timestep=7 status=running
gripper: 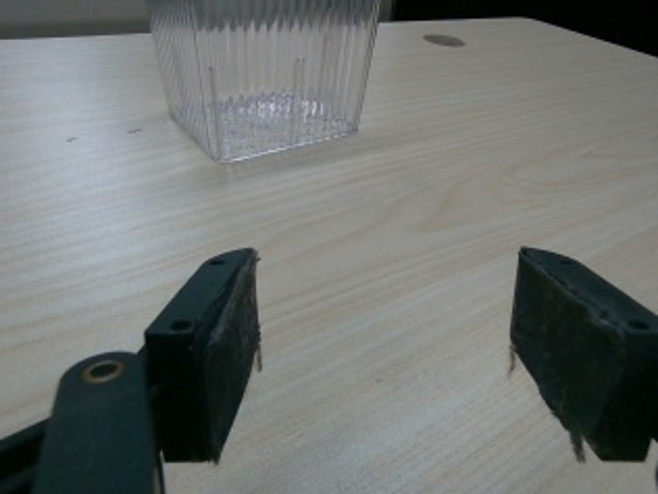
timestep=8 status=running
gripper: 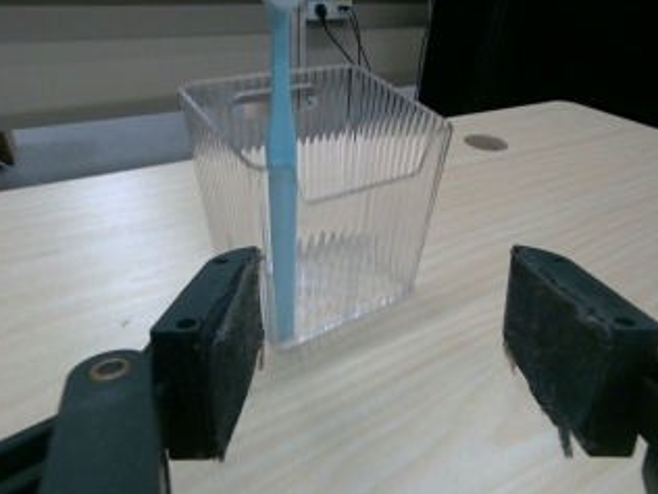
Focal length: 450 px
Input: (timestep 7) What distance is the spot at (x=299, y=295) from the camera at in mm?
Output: 174 millimeters
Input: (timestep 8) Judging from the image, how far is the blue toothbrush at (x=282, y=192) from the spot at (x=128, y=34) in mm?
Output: 1453 millimeters
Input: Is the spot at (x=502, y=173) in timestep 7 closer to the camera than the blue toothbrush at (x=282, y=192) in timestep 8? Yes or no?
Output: No
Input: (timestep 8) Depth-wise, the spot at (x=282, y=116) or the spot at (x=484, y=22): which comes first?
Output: The spot at (x=282, y=116)
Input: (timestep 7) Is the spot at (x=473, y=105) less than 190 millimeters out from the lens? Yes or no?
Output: No
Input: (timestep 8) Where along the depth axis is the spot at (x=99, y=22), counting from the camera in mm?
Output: 1316 millimeters
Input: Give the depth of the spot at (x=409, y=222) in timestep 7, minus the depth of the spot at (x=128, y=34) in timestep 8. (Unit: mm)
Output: -1147 millimeters
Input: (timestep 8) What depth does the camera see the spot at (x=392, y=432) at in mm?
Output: 197 millimeters
